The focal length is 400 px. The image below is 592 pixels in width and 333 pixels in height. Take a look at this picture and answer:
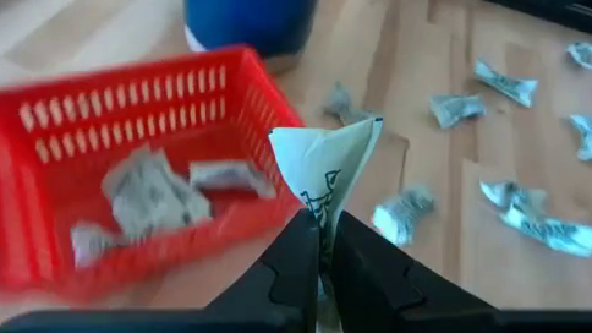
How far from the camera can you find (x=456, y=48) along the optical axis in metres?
0.40

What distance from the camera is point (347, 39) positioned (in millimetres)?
374

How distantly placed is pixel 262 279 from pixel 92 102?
0.647 ft

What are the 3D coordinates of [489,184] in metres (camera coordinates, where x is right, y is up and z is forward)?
(0.137, -0.013, 0.283)

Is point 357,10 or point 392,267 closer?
point 392,267

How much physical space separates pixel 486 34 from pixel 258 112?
0.31 m

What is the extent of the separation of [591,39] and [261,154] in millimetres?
451

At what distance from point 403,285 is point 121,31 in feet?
1.08

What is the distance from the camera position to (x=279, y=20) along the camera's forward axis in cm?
27.4

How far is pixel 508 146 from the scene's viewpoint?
1.071 feet

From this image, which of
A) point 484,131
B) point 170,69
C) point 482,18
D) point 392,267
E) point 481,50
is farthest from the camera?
point 482,18

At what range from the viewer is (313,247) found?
3.23 inches

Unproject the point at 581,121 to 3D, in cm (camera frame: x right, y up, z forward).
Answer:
(25.3, 4.0, 35.3)

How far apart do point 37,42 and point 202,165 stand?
0.18 meters

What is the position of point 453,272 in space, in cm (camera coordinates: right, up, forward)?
(9.7, -6.5, 24.7)

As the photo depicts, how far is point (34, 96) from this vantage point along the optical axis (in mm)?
201

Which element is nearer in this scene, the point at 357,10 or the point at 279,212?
the point at 279,212

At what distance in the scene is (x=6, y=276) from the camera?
0.15m

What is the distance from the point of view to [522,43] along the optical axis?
432 millimetres

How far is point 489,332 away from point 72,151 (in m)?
0.25

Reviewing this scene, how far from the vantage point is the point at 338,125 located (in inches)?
11.87

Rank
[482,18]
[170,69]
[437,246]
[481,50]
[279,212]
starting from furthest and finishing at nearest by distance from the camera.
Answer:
1. [482,18]
2. [481,50]
3. [437,246]
4. [170,69]
5. [279,212]

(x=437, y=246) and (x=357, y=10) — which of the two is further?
(x=357, y=10)
